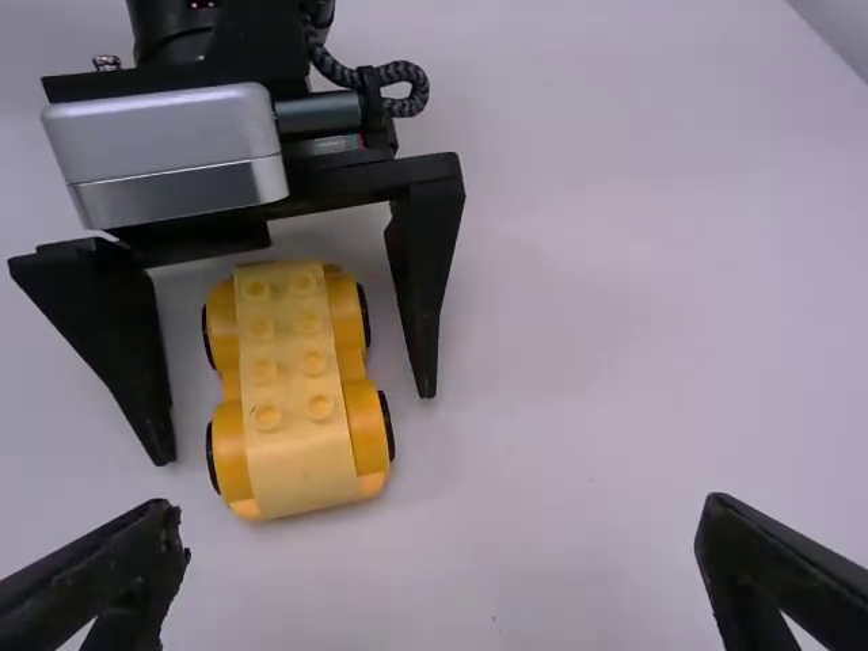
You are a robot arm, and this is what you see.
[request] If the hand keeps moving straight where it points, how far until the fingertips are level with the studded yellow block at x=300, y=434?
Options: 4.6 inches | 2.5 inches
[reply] 2.5 inches
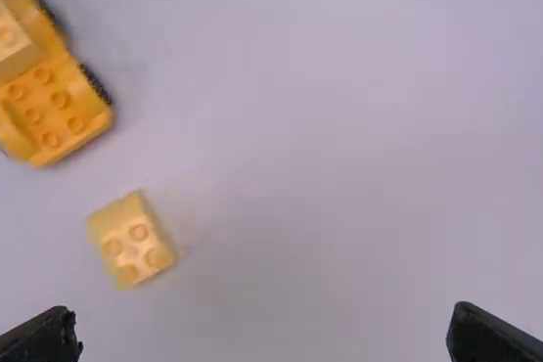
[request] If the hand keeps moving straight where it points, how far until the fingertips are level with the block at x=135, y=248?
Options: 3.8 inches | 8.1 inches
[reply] 3.8 inches
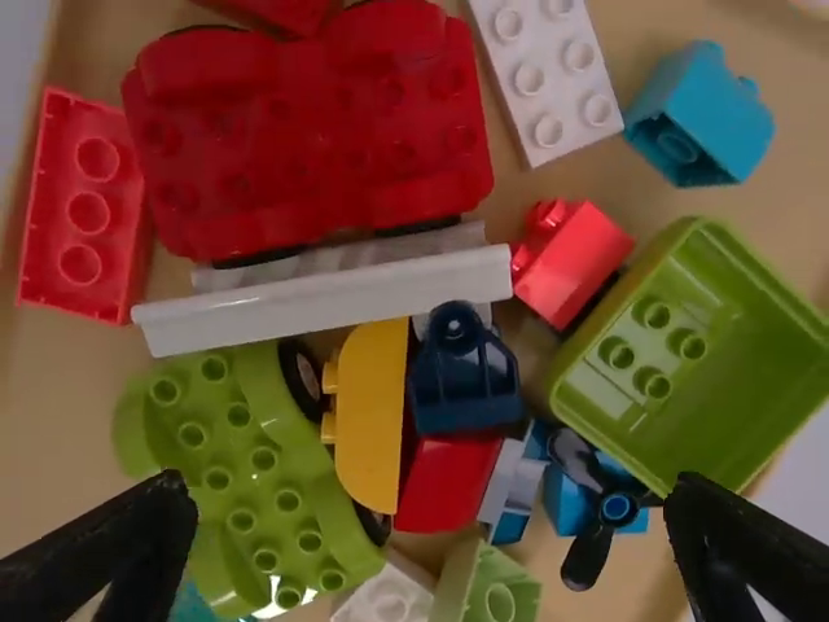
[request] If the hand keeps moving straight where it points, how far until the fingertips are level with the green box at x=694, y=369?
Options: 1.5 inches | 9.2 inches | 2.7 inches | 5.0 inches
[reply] 2.7 inches
